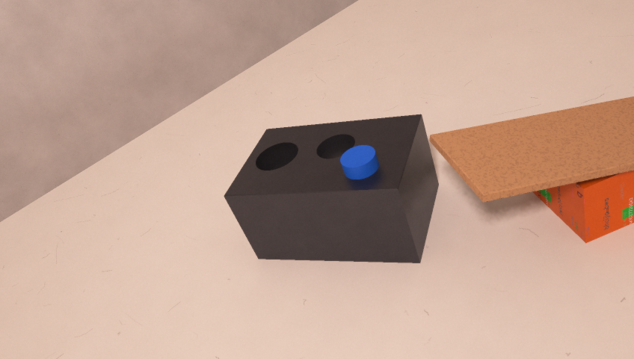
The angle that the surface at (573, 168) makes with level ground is 14°.
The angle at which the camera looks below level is 35°.
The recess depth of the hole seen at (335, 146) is 0.007m.
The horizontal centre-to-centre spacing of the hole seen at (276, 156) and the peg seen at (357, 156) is 0.065m.
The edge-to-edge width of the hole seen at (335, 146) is 0.025m.
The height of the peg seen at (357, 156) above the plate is 0.009m.
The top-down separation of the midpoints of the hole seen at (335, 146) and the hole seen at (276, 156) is 0.040m.
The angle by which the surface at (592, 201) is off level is 90°.
